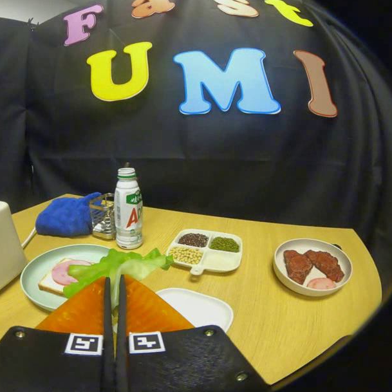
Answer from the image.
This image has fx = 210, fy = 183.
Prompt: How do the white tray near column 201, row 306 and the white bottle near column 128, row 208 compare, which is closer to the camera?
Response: white tray

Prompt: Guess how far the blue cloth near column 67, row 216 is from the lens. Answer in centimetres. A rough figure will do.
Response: 49

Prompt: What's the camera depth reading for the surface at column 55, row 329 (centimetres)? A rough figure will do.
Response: 6

